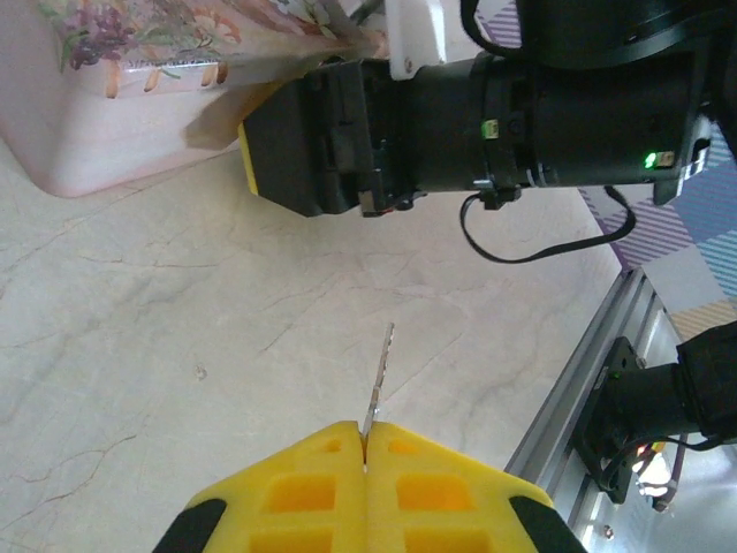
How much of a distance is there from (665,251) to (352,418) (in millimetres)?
614

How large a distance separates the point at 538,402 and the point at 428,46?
29.0 cm

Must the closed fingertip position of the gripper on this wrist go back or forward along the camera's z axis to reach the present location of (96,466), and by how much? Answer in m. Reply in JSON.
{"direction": "forward", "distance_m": 0.075}

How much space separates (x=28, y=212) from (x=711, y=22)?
0.250 m

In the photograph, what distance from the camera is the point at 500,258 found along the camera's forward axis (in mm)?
416

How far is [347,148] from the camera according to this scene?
18.5cm

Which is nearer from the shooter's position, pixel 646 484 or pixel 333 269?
pixel 333 269

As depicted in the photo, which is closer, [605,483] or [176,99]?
[176,99]

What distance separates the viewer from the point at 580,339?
0.460m

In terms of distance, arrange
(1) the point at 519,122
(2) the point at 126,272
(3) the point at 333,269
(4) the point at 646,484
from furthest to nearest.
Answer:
(4) the point at 646,484, (3) the point at 333,269, (2) the point at 126,272, (1) the point at 519,122

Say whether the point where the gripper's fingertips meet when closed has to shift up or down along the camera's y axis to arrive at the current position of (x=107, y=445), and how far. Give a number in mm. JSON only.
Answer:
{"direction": "down", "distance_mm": 29}

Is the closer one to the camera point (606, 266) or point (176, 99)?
point (176, 99)

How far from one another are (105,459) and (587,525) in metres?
0.347

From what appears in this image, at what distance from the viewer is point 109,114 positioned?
0.153 meters

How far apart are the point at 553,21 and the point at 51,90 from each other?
161 millimetres

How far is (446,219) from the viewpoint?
383mm

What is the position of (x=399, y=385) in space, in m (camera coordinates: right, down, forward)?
(0.023, 0.066, 0.278)

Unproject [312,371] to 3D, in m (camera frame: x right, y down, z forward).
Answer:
(-0.026, 0.050, 0.243)

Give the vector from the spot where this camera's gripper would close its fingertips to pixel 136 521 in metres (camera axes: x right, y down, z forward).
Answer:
(-0.086, 0.057, 0.076)

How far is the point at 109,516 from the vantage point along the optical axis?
0.539ft

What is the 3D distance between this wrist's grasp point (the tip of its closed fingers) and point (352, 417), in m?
0.161

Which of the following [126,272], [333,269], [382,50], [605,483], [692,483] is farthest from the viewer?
[692,483]

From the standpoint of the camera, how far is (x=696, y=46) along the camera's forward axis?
0.452ft

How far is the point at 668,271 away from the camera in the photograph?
2.162ft

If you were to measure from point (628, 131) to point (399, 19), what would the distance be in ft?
0.327

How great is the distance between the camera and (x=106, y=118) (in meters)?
0.154

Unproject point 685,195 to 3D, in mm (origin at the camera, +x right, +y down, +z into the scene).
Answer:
(446, -114, 616)
